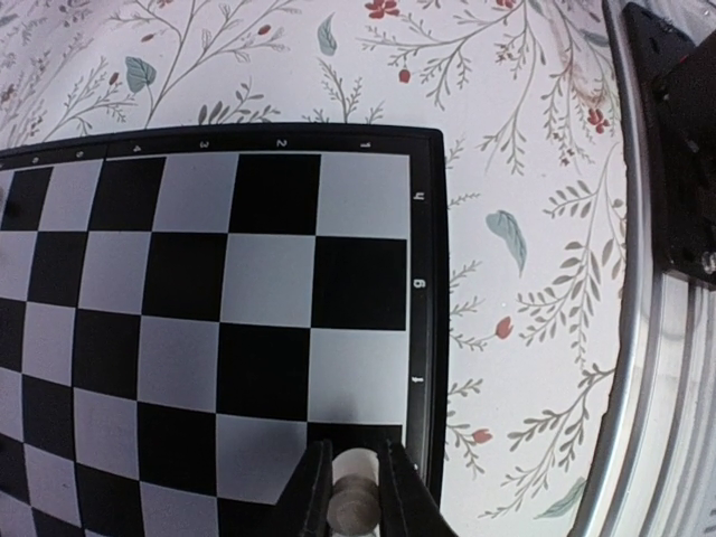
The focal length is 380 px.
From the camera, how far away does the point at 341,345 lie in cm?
12.3

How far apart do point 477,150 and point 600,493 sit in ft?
0.548

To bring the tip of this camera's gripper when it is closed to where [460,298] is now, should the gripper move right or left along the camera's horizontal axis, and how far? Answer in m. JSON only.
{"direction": "right", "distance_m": 0.040}

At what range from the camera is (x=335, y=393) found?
12.0 centimetres

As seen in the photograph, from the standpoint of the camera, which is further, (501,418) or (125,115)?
(125,115)

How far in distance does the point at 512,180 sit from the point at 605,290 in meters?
0.065

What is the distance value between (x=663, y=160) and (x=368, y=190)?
0.161m

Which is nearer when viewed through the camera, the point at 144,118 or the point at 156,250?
the point at 156,250

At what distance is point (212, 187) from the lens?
13.4 cm

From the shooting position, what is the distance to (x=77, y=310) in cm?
12.3

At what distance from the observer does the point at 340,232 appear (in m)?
0.131

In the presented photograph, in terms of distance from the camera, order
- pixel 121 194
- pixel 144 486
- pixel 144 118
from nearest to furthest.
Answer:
pixel 144 486, pixel 121 194, pixel 144 118

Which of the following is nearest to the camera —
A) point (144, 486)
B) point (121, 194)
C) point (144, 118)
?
point (144, 486)

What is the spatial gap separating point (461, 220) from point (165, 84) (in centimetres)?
15.7

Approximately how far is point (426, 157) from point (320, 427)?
0.103 meters

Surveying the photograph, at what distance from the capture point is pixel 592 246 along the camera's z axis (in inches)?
5.88

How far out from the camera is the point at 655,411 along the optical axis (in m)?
0.133

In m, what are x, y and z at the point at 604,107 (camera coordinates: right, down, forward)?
(0.136, -0.084, 0.166)

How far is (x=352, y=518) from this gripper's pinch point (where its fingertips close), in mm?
22

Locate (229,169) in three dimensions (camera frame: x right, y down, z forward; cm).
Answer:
(-4.7, -3.5, 13.5)

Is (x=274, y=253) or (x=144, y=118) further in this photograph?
(x=144, y=118)

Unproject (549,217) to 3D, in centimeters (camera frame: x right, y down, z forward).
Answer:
(8.5, -2.0, 15.1)

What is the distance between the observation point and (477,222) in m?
0.150

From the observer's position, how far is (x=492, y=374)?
5.43 inches

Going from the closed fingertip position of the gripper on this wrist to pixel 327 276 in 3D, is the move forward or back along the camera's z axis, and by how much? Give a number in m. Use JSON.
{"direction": "forward", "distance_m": 0.034}

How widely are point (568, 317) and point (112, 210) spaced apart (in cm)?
19.3

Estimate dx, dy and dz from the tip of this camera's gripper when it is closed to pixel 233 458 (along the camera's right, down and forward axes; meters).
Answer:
(-0.042, 0.014, 0.020)
